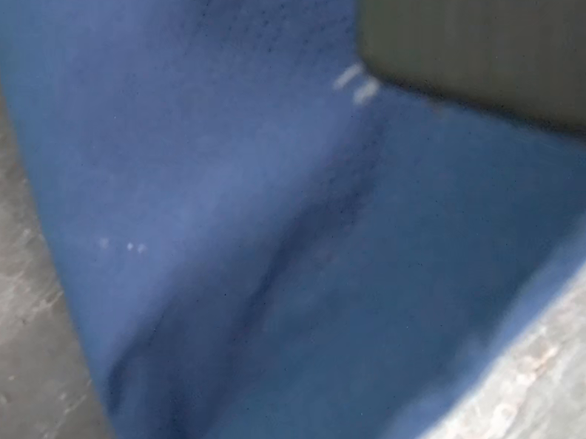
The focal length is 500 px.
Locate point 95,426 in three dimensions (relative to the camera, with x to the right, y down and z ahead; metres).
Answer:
(-0.041, 0.040, 0.096)

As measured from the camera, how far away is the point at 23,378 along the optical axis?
0.091 metres

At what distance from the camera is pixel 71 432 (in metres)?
0.094

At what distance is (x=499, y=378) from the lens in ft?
0.432

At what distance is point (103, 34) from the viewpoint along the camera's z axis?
0.312 ft

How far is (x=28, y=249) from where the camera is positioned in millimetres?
94

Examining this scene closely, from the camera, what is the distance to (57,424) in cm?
9.3

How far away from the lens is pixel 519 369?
134 millimetres

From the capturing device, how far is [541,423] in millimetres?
135

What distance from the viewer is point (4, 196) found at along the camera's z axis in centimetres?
9.3
